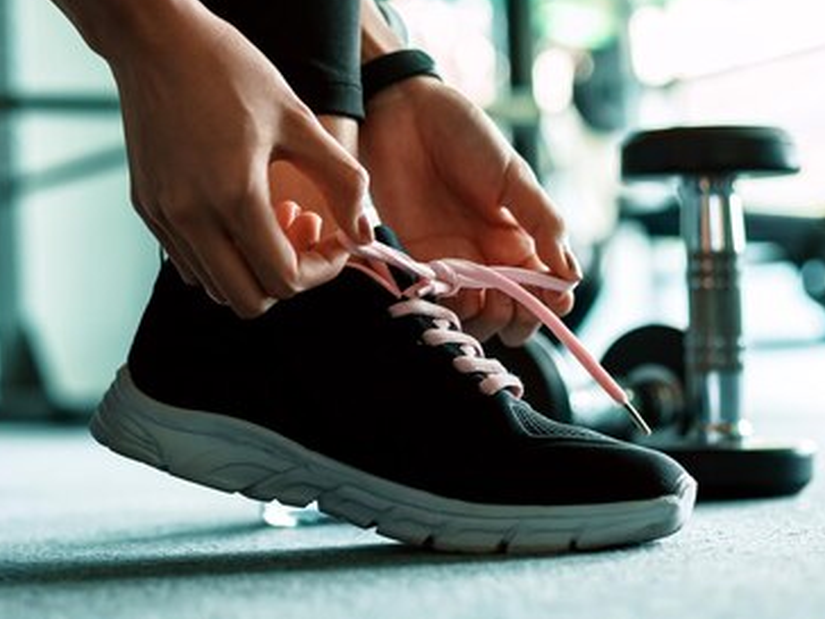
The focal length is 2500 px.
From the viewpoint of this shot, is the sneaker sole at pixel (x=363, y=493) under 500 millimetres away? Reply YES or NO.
NO.
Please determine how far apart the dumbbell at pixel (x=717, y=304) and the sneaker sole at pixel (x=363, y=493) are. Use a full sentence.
The direct distance between the dumbbell at pixel (x=717, y=304) and the sneaker sole at pixel (x=363, y=493) works out to 477 millimetres.
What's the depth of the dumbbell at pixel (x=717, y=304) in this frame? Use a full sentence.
Along the camera's viewing axis, the dumbbell at pixel (x=717, y=304) is 1484 millimetres out.
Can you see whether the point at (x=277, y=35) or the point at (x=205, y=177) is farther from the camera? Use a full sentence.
Out of the point at (x=277, y=35) and the point at (x=205, y=177), the one further from the camera is the point at (x=277, y=35).
